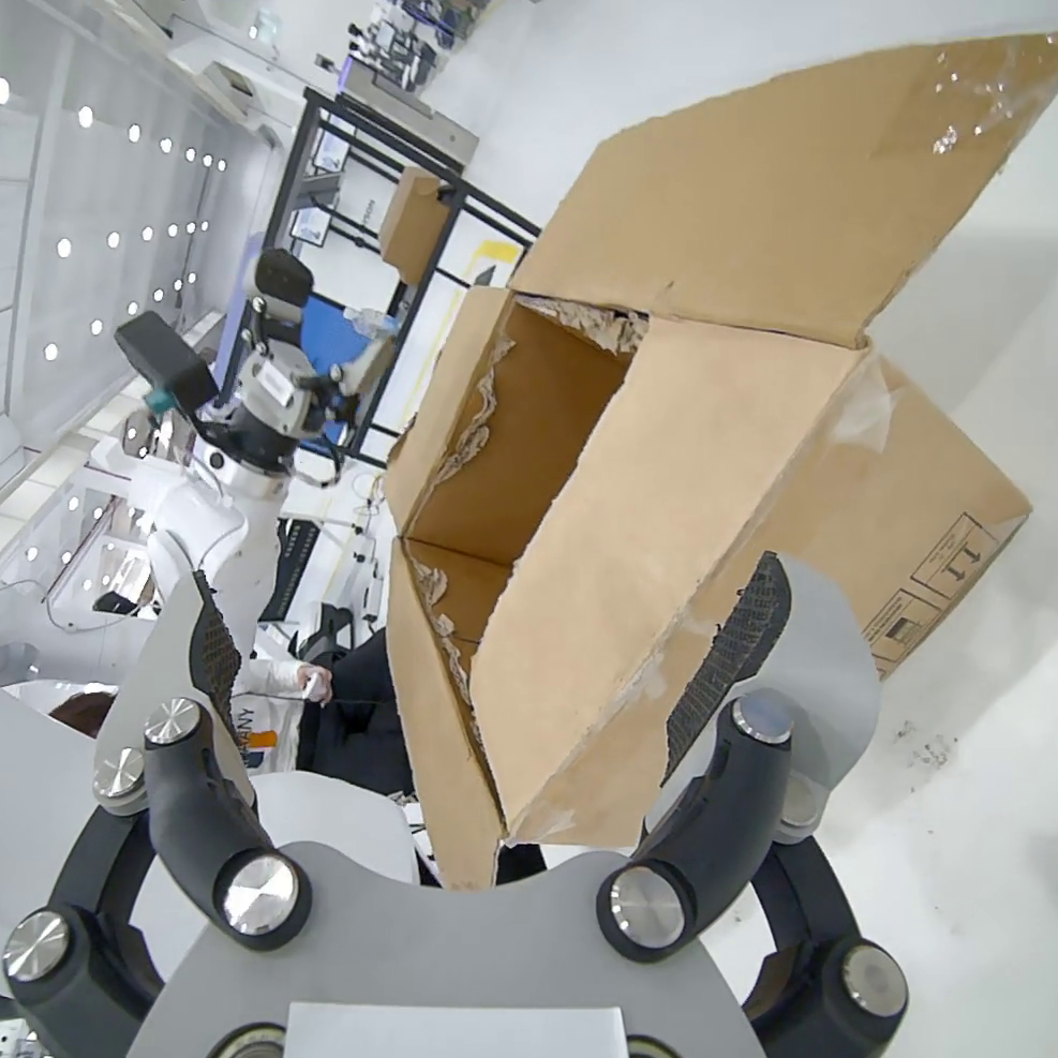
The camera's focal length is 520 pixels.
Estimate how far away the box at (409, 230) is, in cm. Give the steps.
Real size ≈ 22.5 cm
Edge pixels: (394, 266), (434, 176)
Size in pixels = √((434 - 394)² + (266 - 176)²) = 98 px
Depth = focal length × real size / size in pixels = 520 × 22.5 / 98 = 119.4 cm
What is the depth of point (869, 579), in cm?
19.2
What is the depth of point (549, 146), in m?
2.56
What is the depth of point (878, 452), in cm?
16.1
